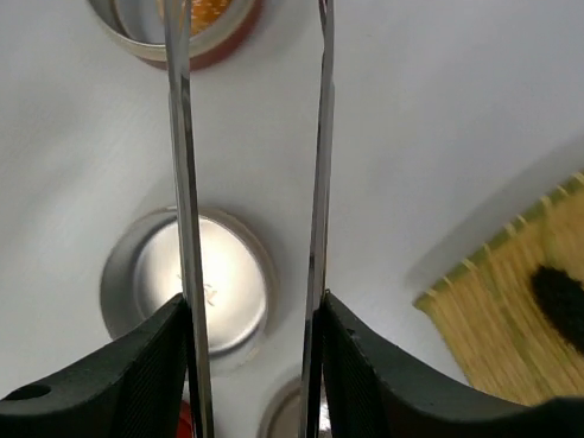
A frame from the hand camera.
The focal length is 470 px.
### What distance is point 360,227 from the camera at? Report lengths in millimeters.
330 mm

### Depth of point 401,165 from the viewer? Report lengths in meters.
0.328 m

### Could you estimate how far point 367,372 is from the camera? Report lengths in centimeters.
8.6 cm

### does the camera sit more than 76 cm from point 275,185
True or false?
false

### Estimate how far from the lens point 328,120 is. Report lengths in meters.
0.328 m

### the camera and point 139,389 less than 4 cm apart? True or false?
false

